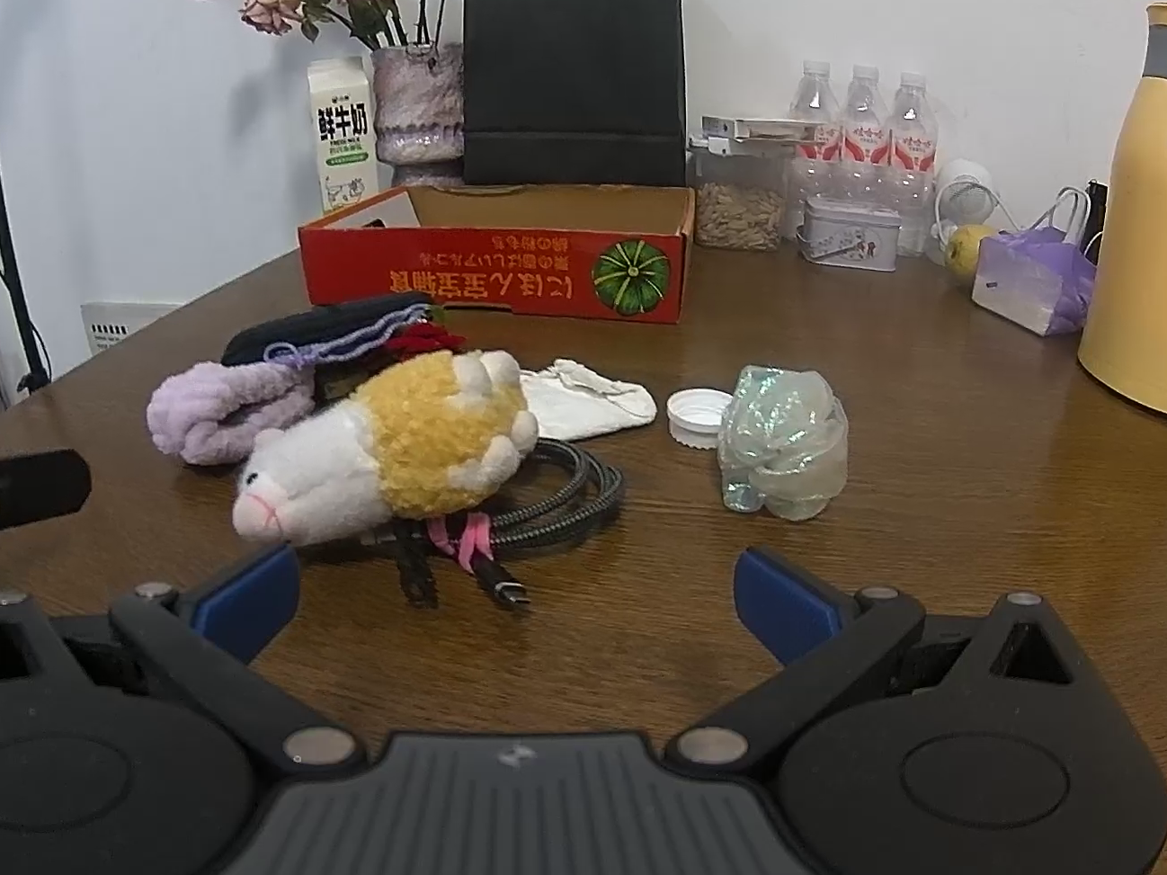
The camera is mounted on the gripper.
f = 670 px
Question: After mirroring the image left-to-right, is the lilac towel roll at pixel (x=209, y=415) on the right or left side?
Answer: right

Question: After a 90-degree counterclockwise rotation of the image, is the plush sheep positioned below or above the lilac towel roll?
Answer: above

